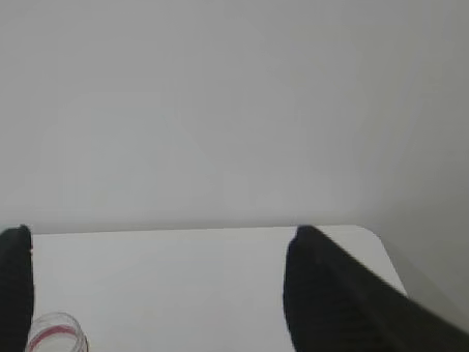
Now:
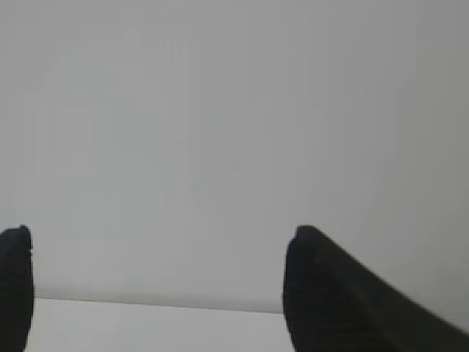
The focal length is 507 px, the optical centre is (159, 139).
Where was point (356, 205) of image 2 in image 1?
[354, 111]
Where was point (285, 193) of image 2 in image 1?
[283, 106]
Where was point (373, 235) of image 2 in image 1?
[371, 139]
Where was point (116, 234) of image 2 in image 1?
[124, 160]
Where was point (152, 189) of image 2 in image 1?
[154, 114]
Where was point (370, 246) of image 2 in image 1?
[368, 150]
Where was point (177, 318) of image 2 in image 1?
[189, 233]
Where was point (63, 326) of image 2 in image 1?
[83, 248]
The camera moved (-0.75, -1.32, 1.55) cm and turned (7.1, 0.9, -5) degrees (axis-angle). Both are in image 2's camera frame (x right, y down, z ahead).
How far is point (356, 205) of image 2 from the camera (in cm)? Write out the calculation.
Match in image 1: (354, 111)
Lens distortion: small
Corrected for the turn = (354, 111) rotated by (-7.1, -0.9, 5) degrees = (344, 191)
Parallax in y = 191 - 205 = -14 px
Pixels from centre = 191 - 139 = 52 px
Depth = (focal length * move down - pixels from centre * move ahead) / parallax = (507 * (-1.32) - 52 * 1.55) / (-14) = (-669.24 - 80.6) / (-14) = -749.84 / (-14) = 53.6 cm
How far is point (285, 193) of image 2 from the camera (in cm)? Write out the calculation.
Match in image 1: (283, 106)
Lens distortion: small
Corrected for the turn = (283, 106) rotated by (-7.1, -0.9, 5) degrees = (274, 179)
Parallax in y = 179 - 193 = -14 px
Pixels from centre = 179 - 139 = 40 px
Depth = (focal length * move down - pixels from centre * move ahead) / parallax = (507 * (-1.32) - 40 * 1.55) / (-14) = (-669.24 - 62) / (-14) = -731.24 / (-14) = 52.2 cm
